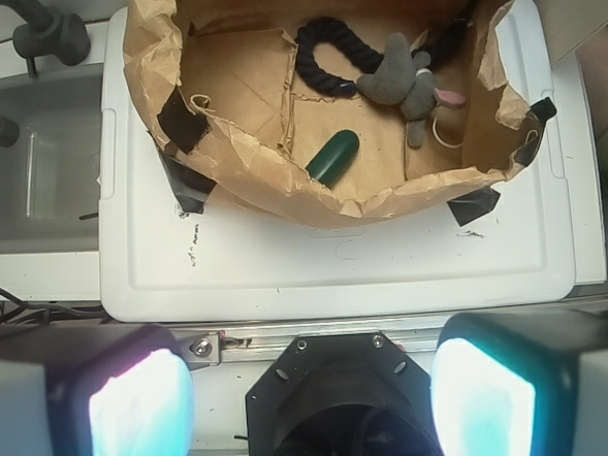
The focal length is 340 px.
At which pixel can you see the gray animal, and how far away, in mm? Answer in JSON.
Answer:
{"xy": [402, 82], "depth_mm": 259}

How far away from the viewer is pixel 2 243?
312mm

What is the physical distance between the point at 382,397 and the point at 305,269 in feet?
0.370

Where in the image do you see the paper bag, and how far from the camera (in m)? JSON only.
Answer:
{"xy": [293, 195], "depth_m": 0.164}

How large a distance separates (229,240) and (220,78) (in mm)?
143

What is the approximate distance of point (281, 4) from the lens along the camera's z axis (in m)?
0.284

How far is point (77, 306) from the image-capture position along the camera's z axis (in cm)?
30.4

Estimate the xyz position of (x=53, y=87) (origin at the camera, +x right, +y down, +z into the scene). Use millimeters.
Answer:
(-255, -143, 321)

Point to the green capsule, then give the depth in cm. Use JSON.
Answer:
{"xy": [333, 158], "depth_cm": 27.6}

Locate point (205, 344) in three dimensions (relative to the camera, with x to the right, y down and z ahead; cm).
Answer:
(-7.9, 9.4, 27.2)

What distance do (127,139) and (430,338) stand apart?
0.315 meters

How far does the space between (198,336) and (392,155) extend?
0.223 metres

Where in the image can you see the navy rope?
(308, 68)

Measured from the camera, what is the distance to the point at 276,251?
28.8 centimetres

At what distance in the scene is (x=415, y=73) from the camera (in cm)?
26.0

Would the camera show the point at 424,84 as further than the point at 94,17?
No

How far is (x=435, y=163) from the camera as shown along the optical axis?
0.284m

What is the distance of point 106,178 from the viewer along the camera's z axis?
0.968 ft

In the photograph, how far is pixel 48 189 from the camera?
1.039 ft
